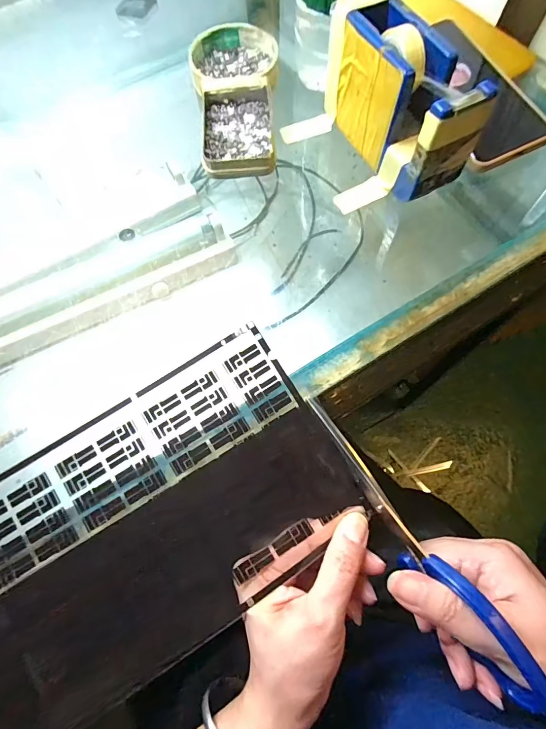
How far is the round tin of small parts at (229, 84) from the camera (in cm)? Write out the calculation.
Opposite edges: (188, 60), (278, 60)
True span ~ 8.5 cm
Span in pixels = 278 - 188 = 90 px
Focal length ~ 390 px
Distance from the camera = focal length * true span / span in pixels = 390 * 8.5 / 90 = 36.8 cm
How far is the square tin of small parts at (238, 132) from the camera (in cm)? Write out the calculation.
Opposite edges: (238, 88), (238, 177)
True span ~ 7.7 cm
Span in pixels = 177 - 88 = 89 px
Distance from the camera = focal length * true span / span in pixels = 390 * 7.7 / 89 = 33.7 cm
